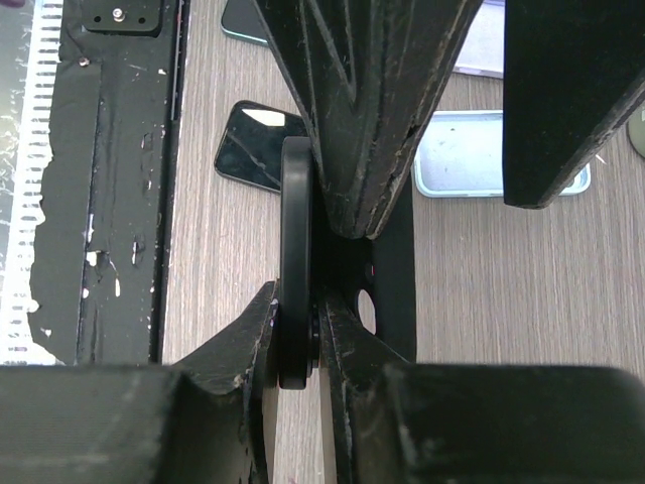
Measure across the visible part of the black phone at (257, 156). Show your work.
Actual span ≈ 7.0 cm
Edges: (249, 183), (272, 108)
Span in pixels = √((272 − 249)² + (183 − 108)²) = 78 px
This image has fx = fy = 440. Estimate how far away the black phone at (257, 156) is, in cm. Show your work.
Distance from the camera = focal length × actual span / span in pixels = 440 × 7.0 / 78 = 39.5 cm
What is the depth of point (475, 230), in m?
0.378
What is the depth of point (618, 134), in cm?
38.9
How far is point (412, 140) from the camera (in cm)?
8.2
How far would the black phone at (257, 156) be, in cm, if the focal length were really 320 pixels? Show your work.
Distance from the camera = focal length × actual span / span in pixels = 320 × 7.0 / 78 = 28.7 cm
